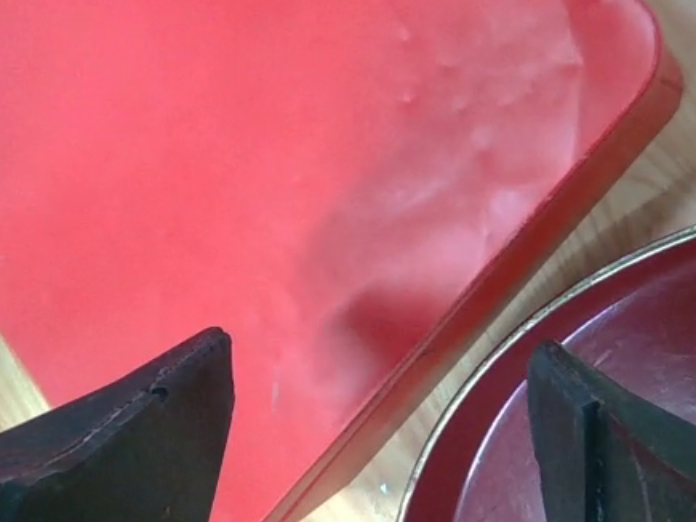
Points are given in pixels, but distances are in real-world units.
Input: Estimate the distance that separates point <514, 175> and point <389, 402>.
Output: 2.8 in
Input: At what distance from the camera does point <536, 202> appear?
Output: 5.5 in
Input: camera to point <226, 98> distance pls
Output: 7.1 in
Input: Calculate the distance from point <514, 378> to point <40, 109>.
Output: 6.6 in
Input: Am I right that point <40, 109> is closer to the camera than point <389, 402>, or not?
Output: no
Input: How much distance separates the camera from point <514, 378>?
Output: 8.3 in
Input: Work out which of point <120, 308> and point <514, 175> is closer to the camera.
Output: point <514, 175>
